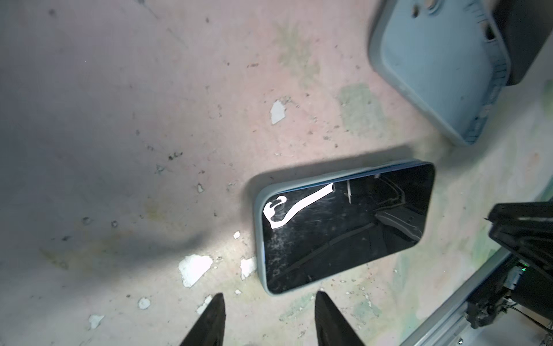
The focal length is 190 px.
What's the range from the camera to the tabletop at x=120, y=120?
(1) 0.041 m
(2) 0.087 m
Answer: (2) 0.087 m
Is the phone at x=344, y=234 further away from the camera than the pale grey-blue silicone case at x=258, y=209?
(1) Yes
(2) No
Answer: (1) Yes
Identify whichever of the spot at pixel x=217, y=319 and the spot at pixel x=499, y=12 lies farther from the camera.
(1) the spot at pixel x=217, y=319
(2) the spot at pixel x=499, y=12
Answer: (2) the spot at pixel x=499, y=12
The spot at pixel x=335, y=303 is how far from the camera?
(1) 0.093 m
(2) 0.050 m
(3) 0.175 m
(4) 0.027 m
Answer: (3) 0.175 m
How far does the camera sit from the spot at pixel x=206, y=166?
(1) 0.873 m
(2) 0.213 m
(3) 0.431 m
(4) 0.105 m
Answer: (4) 0.105 m
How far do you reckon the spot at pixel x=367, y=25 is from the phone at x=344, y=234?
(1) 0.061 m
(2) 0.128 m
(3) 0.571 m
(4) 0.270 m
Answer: (2) 0.128 m
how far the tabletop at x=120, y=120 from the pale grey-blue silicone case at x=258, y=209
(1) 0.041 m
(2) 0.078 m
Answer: (2) 0.078 m
